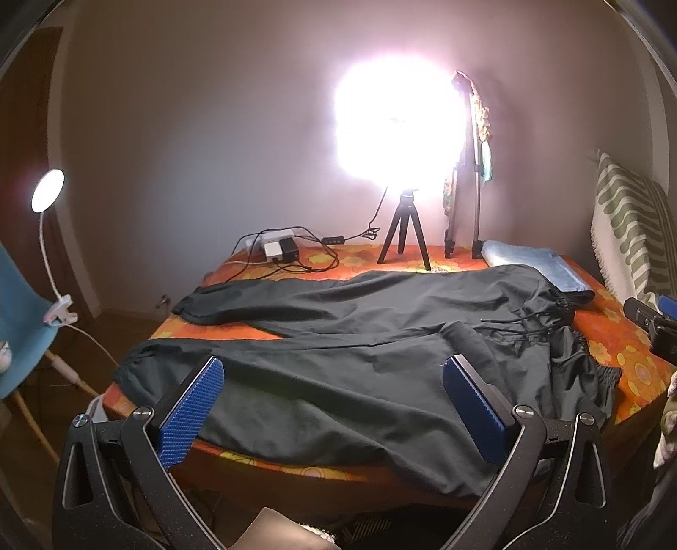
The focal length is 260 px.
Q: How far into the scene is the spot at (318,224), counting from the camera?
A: Approx. 72.5 cm
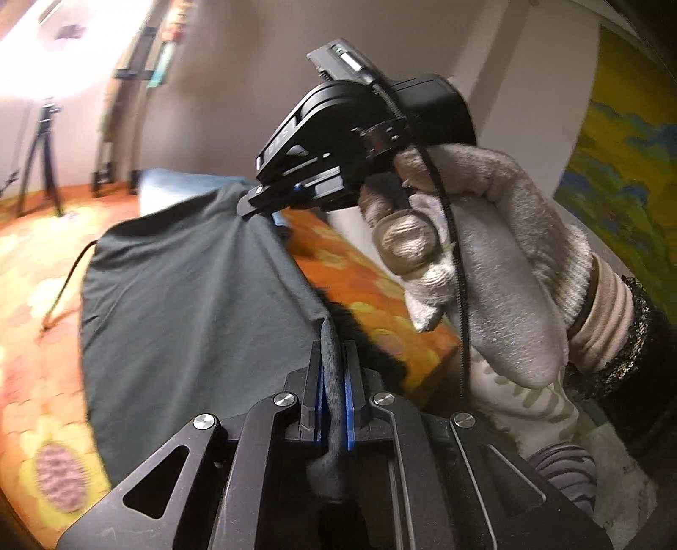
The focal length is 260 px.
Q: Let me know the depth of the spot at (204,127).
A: Approx. 48.0 cm
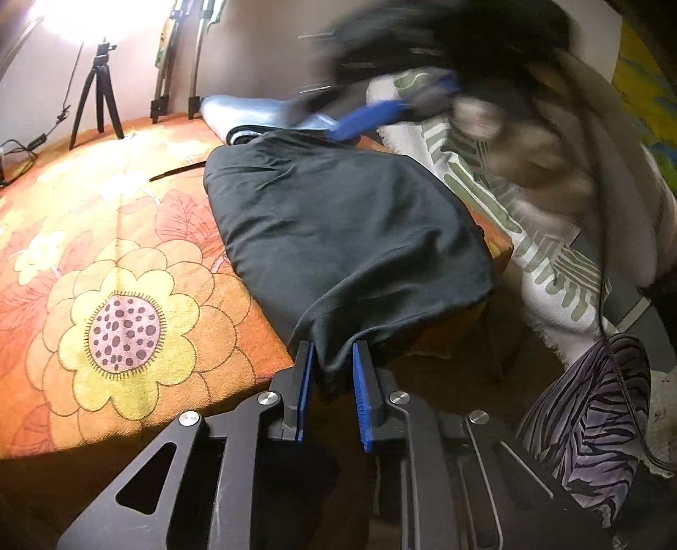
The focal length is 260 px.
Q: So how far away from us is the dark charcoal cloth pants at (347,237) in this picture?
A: Approx. 19.3 cm
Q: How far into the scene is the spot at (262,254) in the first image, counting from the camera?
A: Approx. 72.1 cm
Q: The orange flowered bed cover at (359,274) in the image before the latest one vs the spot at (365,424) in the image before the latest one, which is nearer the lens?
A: The spot at (365,424) in the image before the latest one
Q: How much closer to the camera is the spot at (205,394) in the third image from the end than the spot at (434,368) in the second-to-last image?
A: 24.2 cm
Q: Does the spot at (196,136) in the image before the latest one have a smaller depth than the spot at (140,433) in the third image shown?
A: No
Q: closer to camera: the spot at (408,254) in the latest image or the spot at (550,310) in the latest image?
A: The spot at (408,254) in the latest image
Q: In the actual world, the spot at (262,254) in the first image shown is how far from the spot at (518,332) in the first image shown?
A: Approx. 65.0 cm
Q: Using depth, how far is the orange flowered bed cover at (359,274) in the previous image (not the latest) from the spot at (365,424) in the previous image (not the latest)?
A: Approx. 40.0 cm
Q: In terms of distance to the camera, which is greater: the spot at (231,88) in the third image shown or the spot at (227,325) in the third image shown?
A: The spot at (231,88) in the third image shown
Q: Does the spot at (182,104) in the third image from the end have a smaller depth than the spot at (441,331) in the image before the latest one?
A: No
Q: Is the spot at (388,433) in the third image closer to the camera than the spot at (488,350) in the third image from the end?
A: Yes
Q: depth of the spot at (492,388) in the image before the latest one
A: Approx. 41.0 cm
